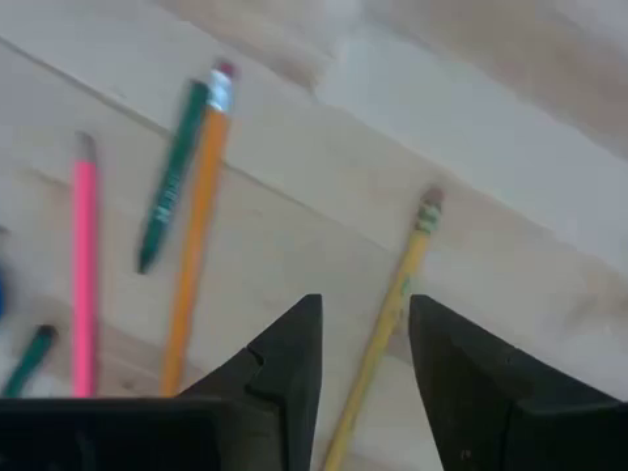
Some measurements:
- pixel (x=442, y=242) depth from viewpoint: 19 centimetres
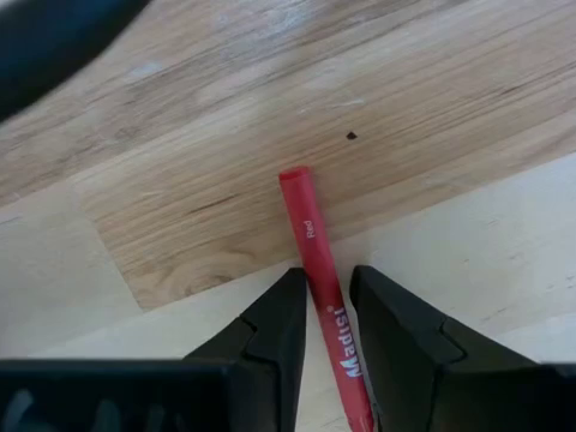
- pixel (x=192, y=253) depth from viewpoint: 10 centimetres
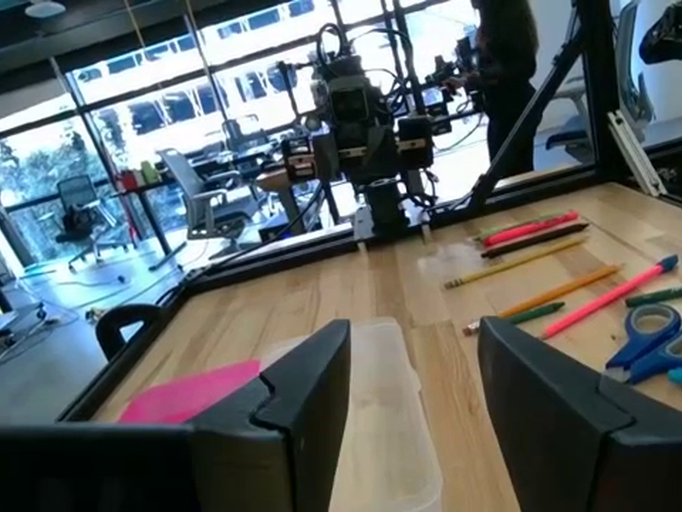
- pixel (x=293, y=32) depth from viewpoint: 378 centimetres
